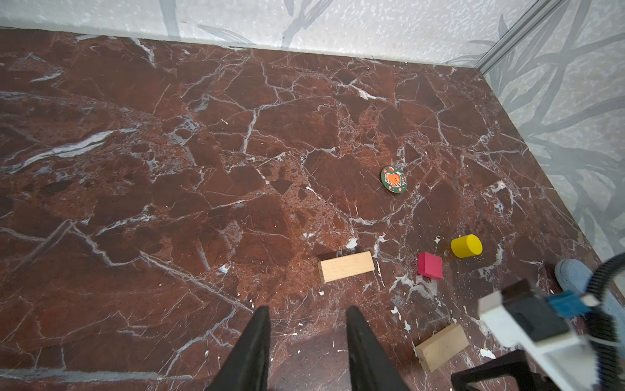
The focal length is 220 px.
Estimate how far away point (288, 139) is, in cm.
35.7
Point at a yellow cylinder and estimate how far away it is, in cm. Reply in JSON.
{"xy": [467, 245], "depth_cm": 34.1}
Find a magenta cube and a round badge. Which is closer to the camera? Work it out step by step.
Magenta cube: pixel (430, 262), depth ≈ 32.8 cm
Round badge: pixel (394, 180), depth ≈ 37.7 cm
Compare the depths: 32.8 < 37.7
Answer: magenta cube
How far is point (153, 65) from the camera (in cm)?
33.8
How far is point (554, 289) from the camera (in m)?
0.397
